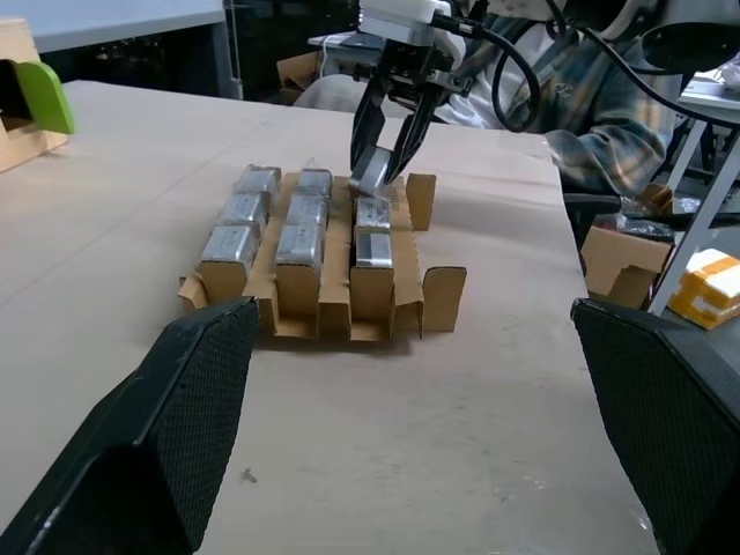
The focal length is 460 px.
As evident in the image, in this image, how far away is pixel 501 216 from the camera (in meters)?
0.437

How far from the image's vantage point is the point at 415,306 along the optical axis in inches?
10.40

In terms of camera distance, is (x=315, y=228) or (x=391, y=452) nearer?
(x=391, y=452)

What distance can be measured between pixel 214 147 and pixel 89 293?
29.5 centimetres

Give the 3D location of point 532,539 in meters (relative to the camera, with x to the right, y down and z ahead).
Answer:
(0.070, 0.110, 0.194)

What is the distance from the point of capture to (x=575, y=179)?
0.768m

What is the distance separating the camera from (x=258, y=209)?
0.315m

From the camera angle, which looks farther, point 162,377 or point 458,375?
point 458,375

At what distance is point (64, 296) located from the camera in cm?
31.3

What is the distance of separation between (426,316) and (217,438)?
0.720 feet

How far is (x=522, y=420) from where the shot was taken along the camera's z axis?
0.244 metres

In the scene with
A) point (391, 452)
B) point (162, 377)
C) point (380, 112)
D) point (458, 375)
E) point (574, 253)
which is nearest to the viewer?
point (162, 377)

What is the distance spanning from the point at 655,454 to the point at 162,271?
13.38 inches

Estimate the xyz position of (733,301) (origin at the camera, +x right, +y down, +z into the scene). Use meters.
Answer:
(1.145, 0.060, 1.417)

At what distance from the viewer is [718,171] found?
120.5cm

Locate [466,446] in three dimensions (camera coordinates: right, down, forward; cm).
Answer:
(4.9, 8.3, 23.0)

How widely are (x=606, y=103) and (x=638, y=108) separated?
0.058m

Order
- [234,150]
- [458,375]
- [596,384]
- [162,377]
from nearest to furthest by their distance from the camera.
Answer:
[162,377] → [596,384] → [458,375] → [234,150]

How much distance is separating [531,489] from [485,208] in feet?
0.966

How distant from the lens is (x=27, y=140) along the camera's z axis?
1.602 ft

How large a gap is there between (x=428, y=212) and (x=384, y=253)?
136mm

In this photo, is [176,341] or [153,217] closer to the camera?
[176,341]

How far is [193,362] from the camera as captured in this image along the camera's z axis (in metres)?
0.068
